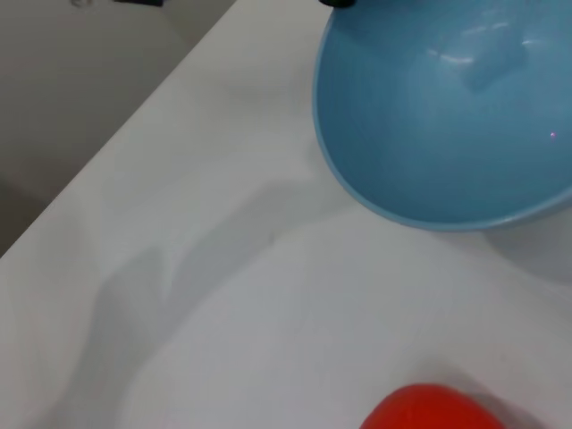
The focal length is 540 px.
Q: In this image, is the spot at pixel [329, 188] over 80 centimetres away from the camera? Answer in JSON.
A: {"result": false}
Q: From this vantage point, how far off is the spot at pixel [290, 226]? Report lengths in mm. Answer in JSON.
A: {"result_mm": 424}
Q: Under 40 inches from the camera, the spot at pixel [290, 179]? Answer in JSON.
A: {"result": true}
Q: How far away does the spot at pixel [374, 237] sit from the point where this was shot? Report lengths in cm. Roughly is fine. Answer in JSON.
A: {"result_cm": 38}
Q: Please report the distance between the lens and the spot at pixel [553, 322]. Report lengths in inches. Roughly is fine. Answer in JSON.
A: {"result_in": 11}
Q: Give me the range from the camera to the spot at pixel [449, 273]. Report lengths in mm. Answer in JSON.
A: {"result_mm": 333}
